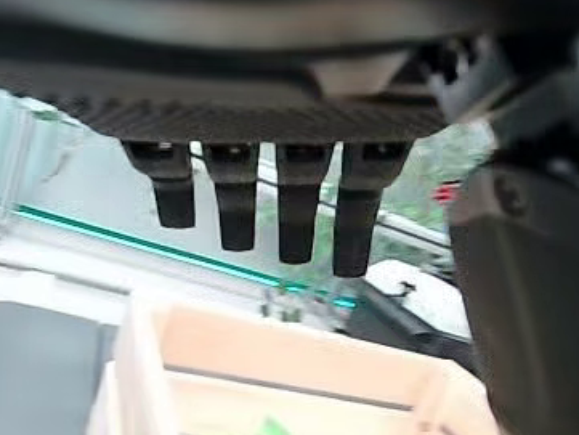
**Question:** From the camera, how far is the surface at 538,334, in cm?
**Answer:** 8.6 cm.

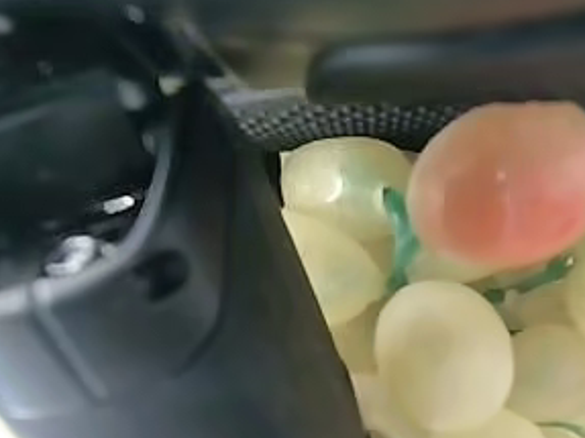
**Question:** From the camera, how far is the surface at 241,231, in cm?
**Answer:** 6.2 cm.

